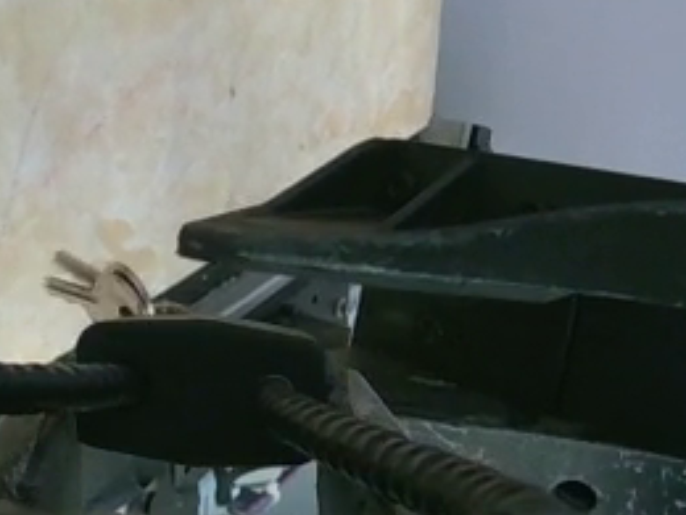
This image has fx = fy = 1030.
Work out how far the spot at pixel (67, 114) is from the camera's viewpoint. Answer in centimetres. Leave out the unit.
39.8
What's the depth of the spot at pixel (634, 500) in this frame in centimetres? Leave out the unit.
20.0
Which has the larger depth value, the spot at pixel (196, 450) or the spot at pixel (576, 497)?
spot at pixel (576, 497)
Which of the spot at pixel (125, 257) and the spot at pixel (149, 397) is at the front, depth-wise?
spot at pixel (149, 397)
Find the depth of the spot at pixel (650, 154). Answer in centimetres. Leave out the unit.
75.9
